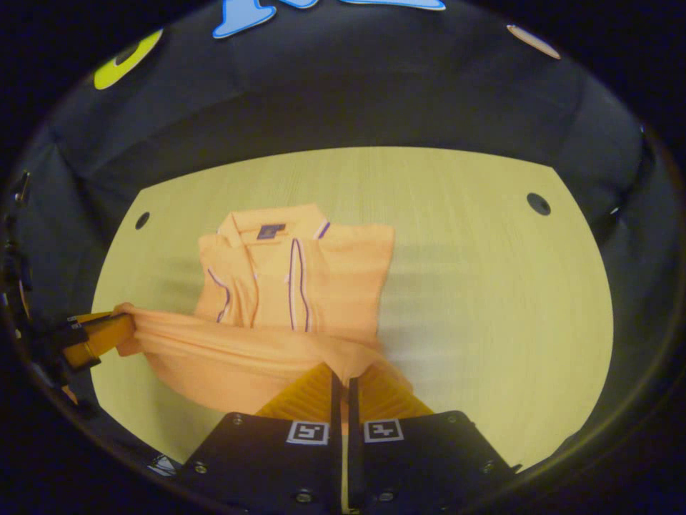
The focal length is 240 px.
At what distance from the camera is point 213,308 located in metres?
0.257

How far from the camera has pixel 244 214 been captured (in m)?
0.330

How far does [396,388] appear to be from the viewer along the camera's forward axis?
9.9 centimetres

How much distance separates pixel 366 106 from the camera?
1.028 ft

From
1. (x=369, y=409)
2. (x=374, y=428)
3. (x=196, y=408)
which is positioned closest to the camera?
(x=374, y=428)

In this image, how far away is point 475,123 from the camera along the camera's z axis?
304 mm

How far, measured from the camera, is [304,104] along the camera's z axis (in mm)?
313

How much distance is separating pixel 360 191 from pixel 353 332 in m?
0.230

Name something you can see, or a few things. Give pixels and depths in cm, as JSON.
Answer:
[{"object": "shirt", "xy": [299, 279], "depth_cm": 25.5}, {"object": "table", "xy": [491, 286], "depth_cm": 23.7}]

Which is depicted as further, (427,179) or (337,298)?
(427,179)

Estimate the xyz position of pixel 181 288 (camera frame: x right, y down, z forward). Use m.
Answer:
(-0.244, 0.052, 0.282)

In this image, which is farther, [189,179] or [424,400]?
[189,179]

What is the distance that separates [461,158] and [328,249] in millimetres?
323

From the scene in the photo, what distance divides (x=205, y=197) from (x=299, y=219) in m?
0.230

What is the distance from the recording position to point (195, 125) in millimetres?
326

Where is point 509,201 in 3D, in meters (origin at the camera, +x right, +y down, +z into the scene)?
(0.274, -0.107, 0.295)

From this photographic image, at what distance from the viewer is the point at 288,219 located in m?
0.319

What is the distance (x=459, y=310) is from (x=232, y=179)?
0.456 metres
